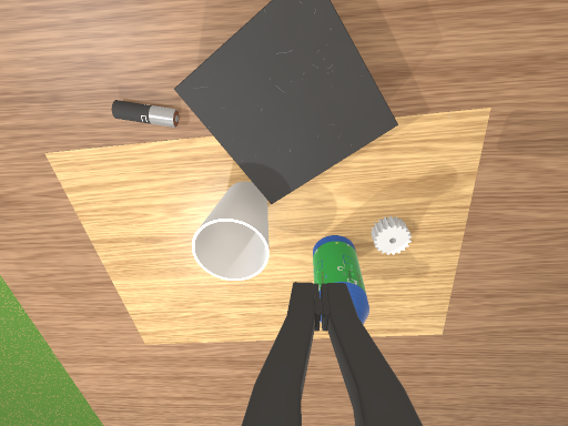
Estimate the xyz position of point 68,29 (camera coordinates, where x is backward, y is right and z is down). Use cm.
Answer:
(-33.3, -23.0, -19.6)

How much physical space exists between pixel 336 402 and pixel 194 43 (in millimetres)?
713

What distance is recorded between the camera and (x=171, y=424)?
75.8 centimetres

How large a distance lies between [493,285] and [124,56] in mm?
595

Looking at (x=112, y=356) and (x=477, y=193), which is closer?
(x=477, y=193)

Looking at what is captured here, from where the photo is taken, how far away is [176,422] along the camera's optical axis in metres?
0.751

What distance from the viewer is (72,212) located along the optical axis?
1.487ft

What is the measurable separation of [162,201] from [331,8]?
1.032ft

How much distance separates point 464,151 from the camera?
37.9 cm

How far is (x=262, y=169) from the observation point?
32.8cm

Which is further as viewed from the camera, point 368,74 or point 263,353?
point 263,353

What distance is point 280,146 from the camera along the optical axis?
12.40 inches

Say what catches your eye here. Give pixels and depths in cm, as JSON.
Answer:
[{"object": "gear", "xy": [391, 235], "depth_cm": 41.8}, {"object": "bottle", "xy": [341, 269], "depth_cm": 38.7}, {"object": "cup", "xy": [233, 240], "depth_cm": 39.9}, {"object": "box", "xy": [288, 95], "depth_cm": 29.0}, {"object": "battery", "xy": [145, 113], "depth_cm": 35.4}]

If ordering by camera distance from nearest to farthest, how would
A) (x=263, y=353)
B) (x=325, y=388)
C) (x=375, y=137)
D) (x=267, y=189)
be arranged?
(x=375, y=137) → (x=267, y=189) → (x=263, y=353) → (x=325, y=388)

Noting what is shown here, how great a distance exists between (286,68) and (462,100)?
0.690ft

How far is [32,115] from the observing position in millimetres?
383

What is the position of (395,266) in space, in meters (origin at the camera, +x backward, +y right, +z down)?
(-0.475, 0.170, 0.082)

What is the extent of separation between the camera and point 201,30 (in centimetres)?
32.7
